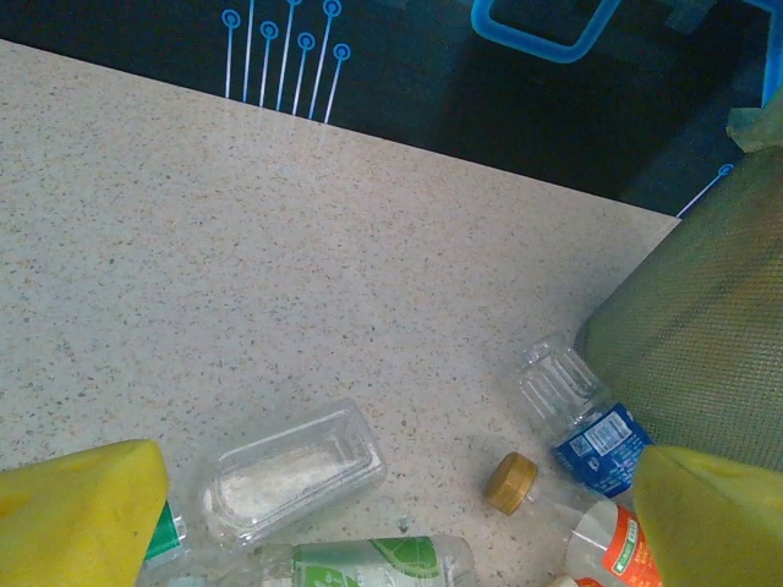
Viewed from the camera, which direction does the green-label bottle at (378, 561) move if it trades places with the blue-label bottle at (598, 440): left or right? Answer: right
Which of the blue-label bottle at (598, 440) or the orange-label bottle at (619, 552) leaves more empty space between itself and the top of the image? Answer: the orange-label bottle
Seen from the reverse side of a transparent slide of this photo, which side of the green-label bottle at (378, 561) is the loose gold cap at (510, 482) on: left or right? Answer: left
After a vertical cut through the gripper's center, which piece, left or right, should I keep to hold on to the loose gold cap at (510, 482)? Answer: right
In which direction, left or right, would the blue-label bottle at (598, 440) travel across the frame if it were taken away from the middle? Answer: right
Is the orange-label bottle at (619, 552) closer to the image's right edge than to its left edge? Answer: yes
